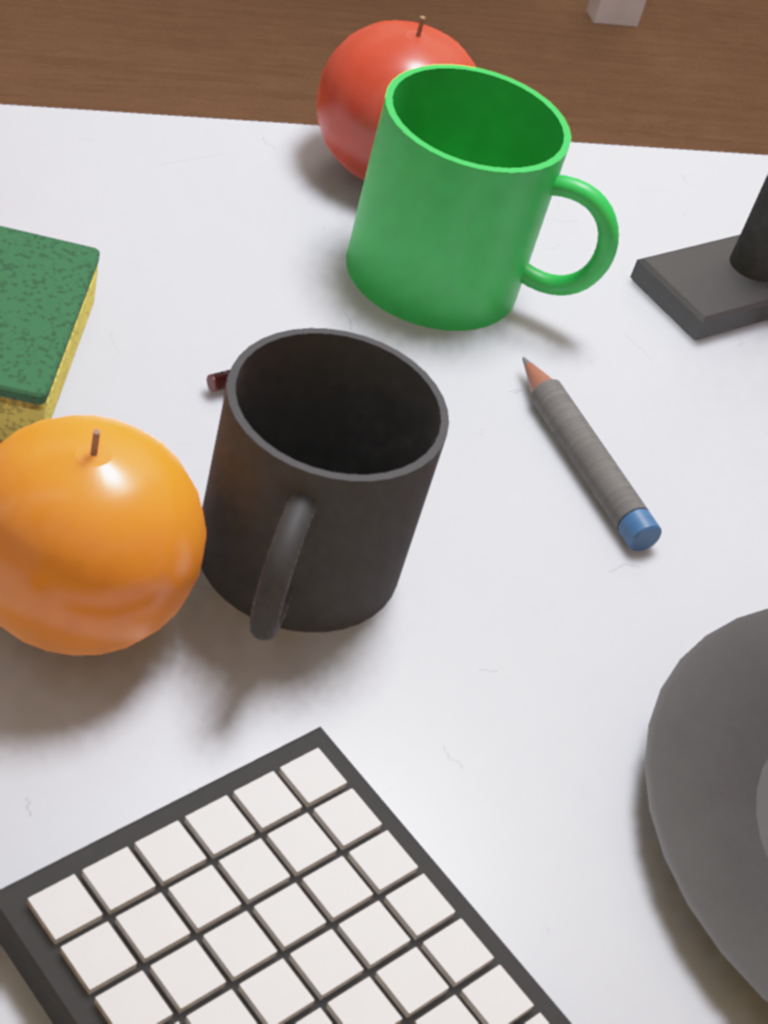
Operator: Depth-wise, the spot at pixel (536, 58) or the mug located at (335, 516): which comes first?
Robot: the mug located at (335, 516)
Operator: The spot at pixel (442, 22) and the spot at pixel (569, 594): which one is nearer to the camera?
Robot: the spot at pixel (569, 594)
Operator: If I'm looking through this camera, how far away is the marker located at (592, 460), in centimeters?
Robot: 69.2 centimetres
Operator: I'd like the distance from the camera to the spot at pixel (326, 354). I need it in centimeters.
Robot: 61.3 centimetres
Operator: By what amount is the spot at pixel (466, 258) deeper than the spot at pixel (237, 726), in centimeters?
Robot: 15.6 centimetres
Operator: What's the 3D distance the mug located at (335, 516) to the marker located at (592, 460), in centimeters?
Robot: 16.7 centimetres
Operator: Looking at this photo, what's the depth of the spot at pixel (367, 191), in centimeters?
Robot: 74.0 centimetres
